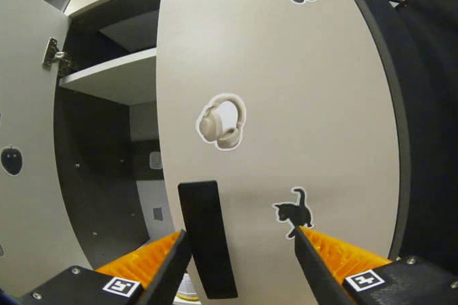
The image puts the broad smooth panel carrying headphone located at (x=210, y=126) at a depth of 19.5 centimeters.
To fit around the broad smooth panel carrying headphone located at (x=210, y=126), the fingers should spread 4.0 centimeters.
